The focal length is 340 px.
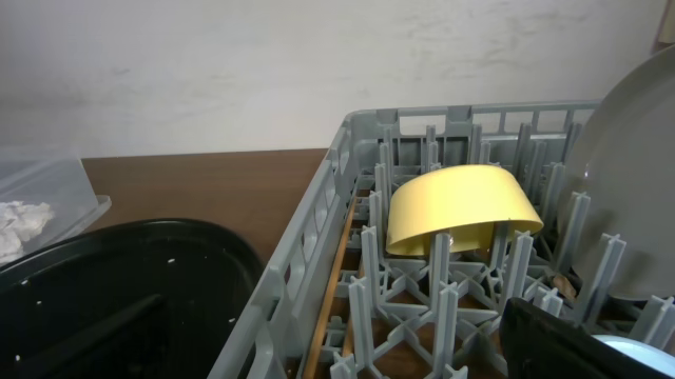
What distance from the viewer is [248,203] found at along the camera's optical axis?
19.70 inches

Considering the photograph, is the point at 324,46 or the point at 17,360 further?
the point at 324,46

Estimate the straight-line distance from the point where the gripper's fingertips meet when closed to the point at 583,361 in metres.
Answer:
0.06

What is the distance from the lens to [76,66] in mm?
648

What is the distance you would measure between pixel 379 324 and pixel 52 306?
1.107 ft

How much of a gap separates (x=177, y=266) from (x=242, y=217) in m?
0.11

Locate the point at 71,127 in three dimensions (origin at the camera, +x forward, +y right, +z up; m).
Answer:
(0.719, -0.558, 0.129)

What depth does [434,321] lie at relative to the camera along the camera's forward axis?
0.27 m

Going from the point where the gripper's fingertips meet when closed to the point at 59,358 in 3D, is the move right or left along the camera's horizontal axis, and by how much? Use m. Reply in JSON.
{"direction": "left", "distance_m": 0.048}

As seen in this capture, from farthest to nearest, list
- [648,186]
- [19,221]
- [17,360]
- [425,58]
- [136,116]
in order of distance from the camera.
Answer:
[136,116] > [425,58] > [19,221] > [17,360] > [648,186]

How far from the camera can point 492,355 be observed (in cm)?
24.2

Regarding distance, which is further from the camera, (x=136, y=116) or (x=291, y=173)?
(x=136, y=116)

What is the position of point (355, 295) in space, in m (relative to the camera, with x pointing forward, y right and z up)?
(0.209, 0.013, -0.065)

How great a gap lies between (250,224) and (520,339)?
0.40 m

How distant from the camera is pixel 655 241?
0.748 feet

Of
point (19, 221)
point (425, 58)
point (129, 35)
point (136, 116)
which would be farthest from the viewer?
point (136, 116)

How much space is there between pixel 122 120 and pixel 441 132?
0.62 m

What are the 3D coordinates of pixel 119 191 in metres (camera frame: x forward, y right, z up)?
(0.584, -0.369, -0.004)

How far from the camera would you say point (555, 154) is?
43.0 cm

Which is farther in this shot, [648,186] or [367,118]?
[367,118]

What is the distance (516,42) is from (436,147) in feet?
0.74

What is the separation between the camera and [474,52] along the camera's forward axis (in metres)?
0.53

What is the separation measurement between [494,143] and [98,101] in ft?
2.39

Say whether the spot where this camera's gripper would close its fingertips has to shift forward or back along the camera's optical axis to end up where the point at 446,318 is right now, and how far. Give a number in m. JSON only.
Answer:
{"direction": "forward", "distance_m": 0.109}

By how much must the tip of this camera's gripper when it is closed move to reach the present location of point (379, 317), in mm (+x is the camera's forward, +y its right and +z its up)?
(188, 37, -72)

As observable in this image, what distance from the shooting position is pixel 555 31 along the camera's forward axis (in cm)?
50.0

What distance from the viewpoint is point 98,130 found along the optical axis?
0.71 meters
